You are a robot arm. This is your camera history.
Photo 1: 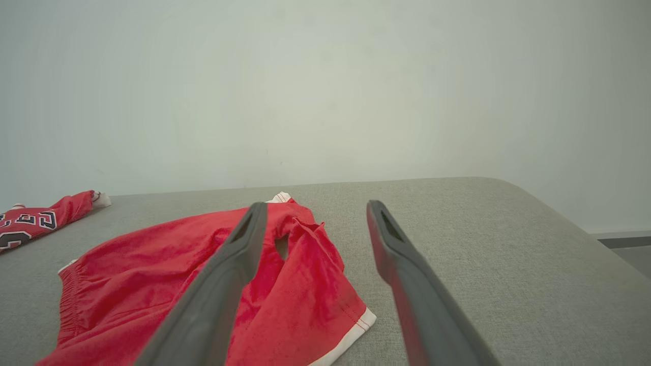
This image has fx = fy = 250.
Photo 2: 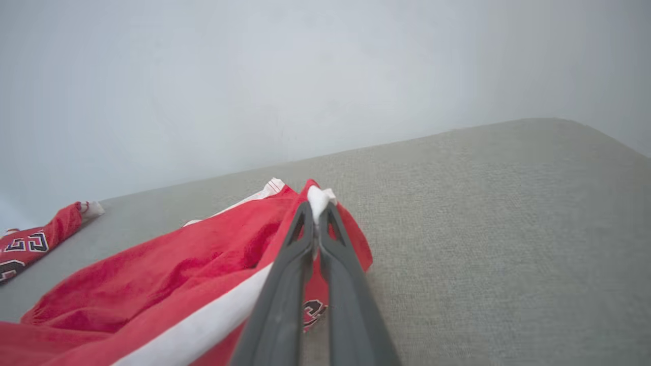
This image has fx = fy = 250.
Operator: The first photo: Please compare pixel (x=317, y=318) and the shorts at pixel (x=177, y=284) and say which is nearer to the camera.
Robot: Pixel (x=317, y=318)
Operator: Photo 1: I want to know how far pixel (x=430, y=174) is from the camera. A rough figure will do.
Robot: Around 27 inches
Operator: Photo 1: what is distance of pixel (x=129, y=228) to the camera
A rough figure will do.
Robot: Around 15 inches
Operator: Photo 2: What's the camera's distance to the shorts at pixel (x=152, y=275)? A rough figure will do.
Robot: Around 9 inches
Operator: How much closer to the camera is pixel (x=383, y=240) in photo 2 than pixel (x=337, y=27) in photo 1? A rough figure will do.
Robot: 13 inches
